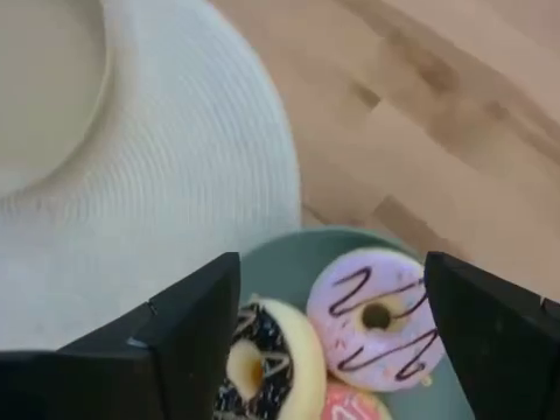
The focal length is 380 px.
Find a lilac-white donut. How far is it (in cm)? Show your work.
Pixel: (368, 305)
Opposite edges: (355, 251), (390, 391)
Size in pixels = sqrt((390 - 355)^2 + (391 - 251)^2) = 144 px
Actual size: about 8.1 cm
Distance from the camera = focal length * actual size / size in pixels = 380 * 8.1 / 144 = 21.4 cm
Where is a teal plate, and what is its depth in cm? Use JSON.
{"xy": [281, 267], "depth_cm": 23.9}
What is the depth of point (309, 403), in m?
0.187
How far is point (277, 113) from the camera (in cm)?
25.5
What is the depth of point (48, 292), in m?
0.271
